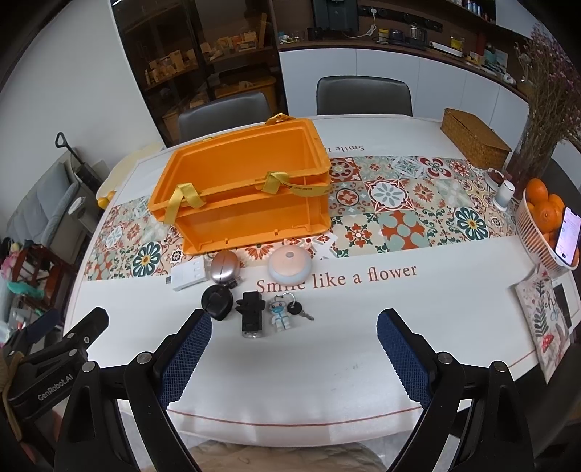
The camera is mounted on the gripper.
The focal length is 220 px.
- sensor-to-empty orange crate at pixel (243, 189) distance: 12.0 inches.
- the spot at (257, 208) depth value: 13.9 inches.
- the spot at (143, 112) distance from lens: 47.5 inches.
- distance from camera to the spot at (276, 81): 42.2 inches.
- depth of the spot at (320, 99): 27.2 inches.
- the spot at (116, 174) z-depth: 50.1 inches.
